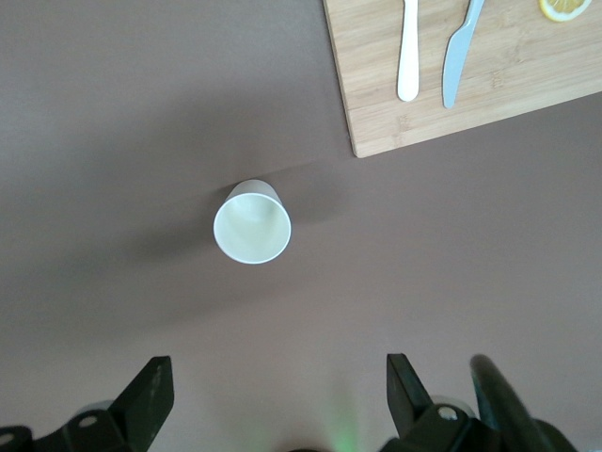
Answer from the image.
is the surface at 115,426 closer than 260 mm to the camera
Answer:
yep
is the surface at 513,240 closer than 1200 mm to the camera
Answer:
yep
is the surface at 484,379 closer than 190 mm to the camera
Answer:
yep
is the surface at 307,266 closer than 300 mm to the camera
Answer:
nope
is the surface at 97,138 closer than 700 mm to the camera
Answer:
yep
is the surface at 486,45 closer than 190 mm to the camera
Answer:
nope
